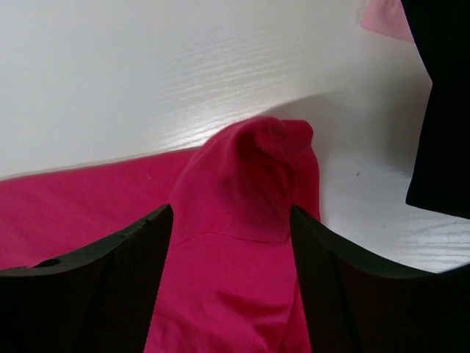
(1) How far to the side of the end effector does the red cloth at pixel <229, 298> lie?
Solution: 0.4 centimeters to the left
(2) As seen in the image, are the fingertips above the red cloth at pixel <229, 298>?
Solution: yes
